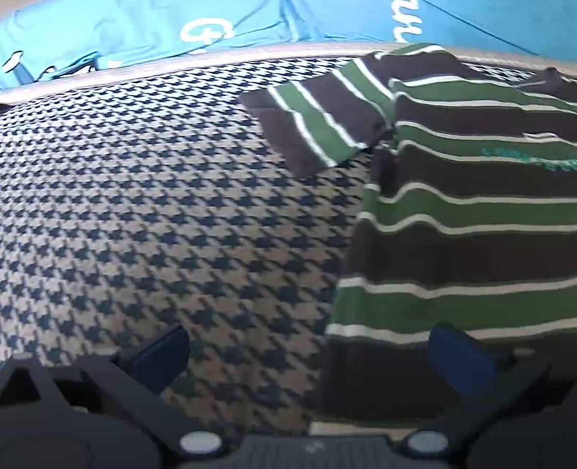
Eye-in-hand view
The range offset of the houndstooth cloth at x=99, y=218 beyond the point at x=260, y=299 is 7.7 cm.
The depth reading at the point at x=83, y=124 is 44.0 cm.
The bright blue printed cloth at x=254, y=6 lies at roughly 48.3 cm from the camera.
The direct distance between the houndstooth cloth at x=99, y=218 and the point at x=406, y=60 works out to 35.7 cm.
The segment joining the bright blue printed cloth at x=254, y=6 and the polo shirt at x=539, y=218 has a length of 46.2 cm.
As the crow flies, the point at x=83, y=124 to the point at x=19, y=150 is 11.0 cm.
